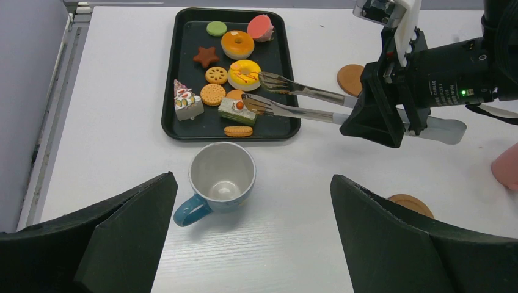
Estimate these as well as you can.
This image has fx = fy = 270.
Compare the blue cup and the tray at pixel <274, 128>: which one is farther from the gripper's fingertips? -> the tray
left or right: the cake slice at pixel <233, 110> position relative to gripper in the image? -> left
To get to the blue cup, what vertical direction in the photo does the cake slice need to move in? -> down
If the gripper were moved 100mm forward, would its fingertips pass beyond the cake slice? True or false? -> false
